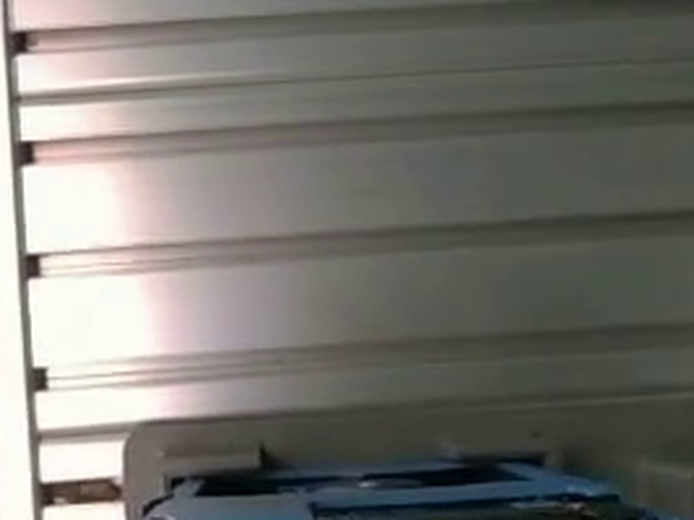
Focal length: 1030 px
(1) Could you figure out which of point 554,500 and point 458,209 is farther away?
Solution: point 458,209
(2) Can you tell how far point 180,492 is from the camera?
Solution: approximately 26.9 cm
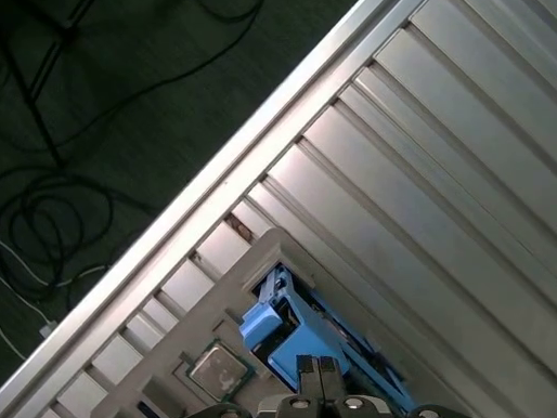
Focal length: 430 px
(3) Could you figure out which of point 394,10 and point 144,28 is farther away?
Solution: point 144,28
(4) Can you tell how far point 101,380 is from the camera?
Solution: approximately 33.4 cm
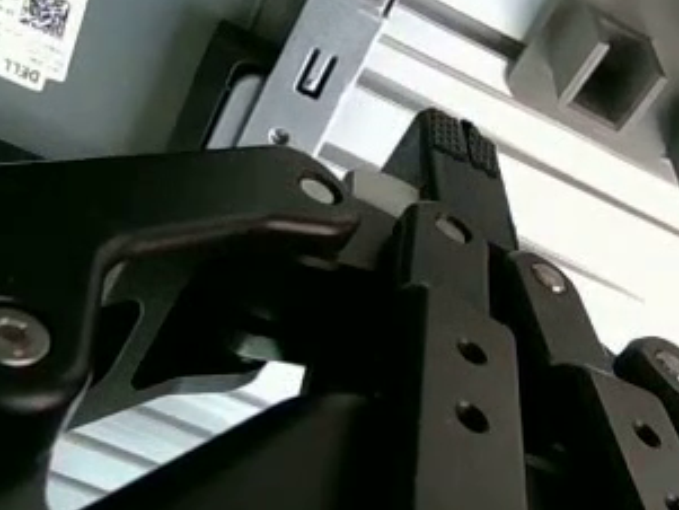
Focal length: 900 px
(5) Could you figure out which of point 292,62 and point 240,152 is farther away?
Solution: point 292,62
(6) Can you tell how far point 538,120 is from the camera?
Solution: approximately 38.0 cm
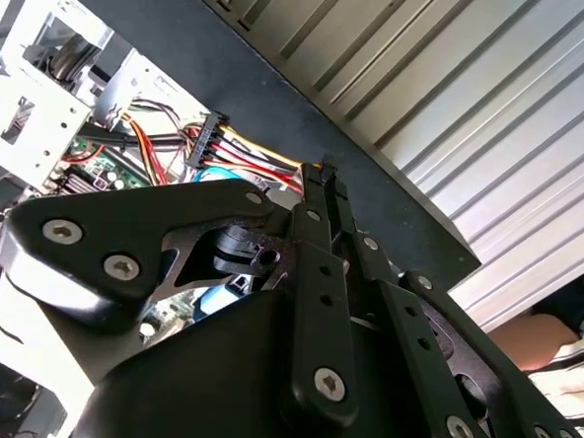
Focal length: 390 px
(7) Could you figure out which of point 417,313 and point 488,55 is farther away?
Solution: point 488,55
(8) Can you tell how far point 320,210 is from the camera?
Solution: approximately 12.5 cm
